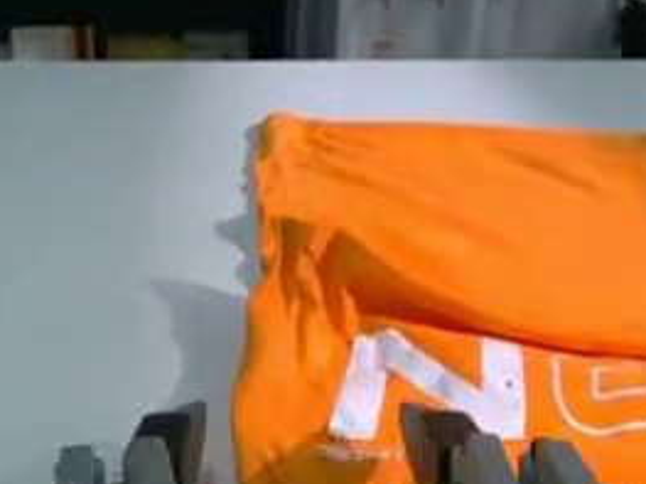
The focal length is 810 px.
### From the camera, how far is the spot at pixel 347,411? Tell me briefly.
About 26.1 centimeters from the camera.

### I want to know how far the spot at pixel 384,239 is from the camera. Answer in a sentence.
The depth is 36.5 centimeters.

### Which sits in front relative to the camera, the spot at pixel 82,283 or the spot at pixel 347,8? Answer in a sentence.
The spot at pixel 82,283 is nearer the lens.

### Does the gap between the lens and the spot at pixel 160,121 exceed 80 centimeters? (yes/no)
no

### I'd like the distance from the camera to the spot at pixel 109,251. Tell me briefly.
About 35.7 centimeters.

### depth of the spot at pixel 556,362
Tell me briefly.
Approximately 29.7 centimeters.

